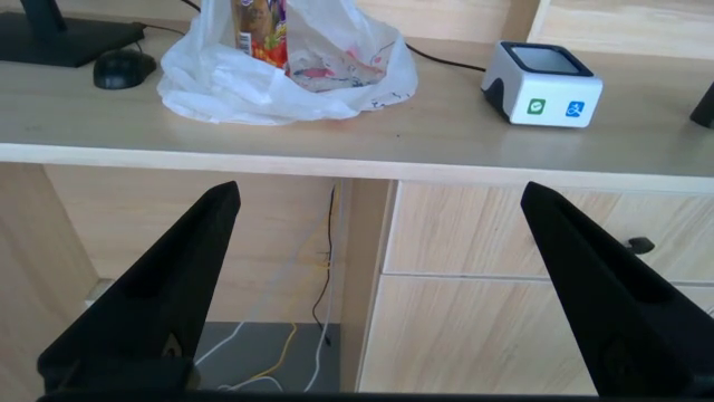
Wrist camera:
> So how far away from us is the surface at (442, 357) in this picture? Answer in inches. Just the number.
21.3
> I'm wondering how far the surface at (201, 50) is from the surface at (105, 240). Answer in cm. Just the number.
86.8
